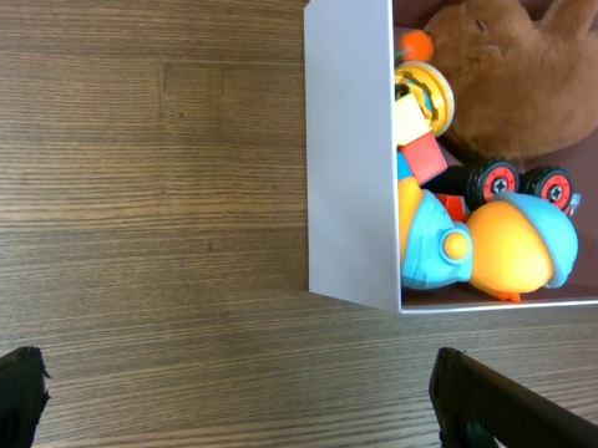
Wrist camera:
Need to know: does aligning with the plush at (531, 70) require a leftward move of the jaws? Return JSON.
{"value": false}

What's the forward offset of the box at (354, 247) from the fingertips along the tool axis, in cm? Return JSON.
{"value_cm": 10.7}

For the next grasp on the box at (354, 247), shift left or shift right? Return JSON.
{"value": "right"}

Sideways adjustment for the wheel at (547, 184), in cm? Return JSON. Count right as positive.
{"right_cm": 18.0}

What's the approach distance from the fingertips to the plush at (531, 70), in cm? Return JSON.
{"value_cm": 17.0}

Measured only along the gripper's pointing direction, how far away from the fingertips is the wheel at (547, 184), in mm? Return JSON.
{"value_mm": 150}

